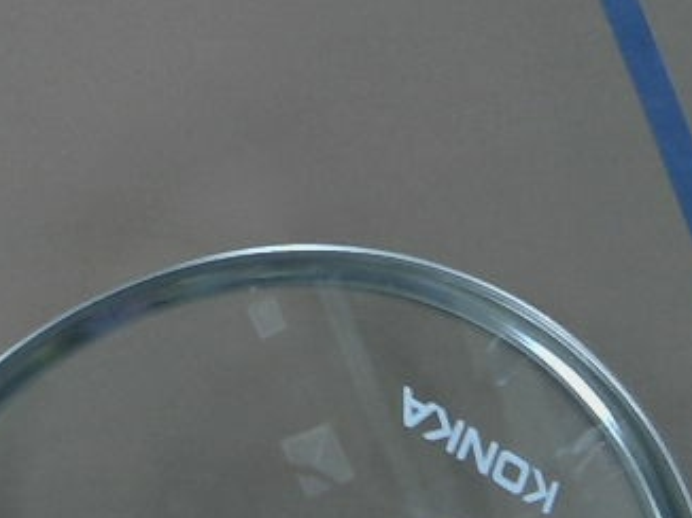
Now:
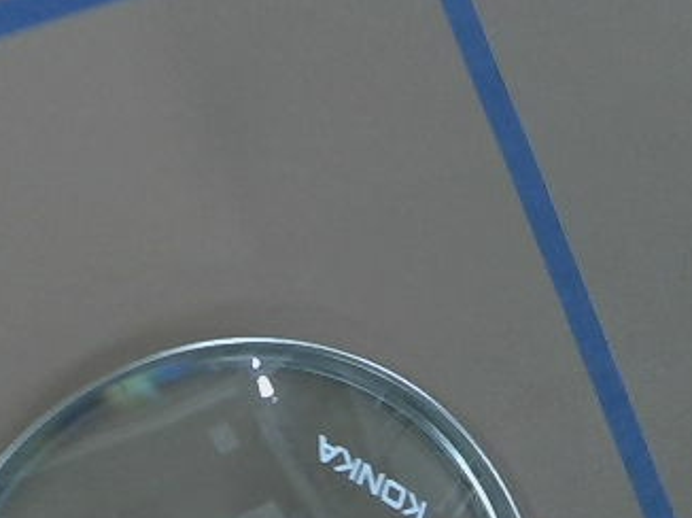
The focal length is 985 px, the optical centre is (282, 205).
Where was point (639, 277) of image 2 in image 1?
out of view
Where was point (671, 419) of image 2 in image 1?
out of view
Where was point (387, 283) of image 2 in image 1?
[498, 258]
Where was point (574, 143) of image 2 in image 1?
out of view
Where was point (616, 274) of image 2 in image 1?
out of view
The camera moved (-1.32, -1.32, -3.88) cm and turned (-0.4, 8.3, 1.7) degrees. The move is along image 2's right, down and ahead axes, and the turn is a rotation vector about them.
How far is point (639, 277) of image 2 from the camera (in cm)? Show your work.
In image 1: out of view, so can't triangulate
Depth by eye ≈ 33.1 cm
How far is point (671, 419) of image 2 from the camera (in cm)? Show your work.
In image 1: out of view, so can't triangulate
Depth by eye ≈ 32.9 cm
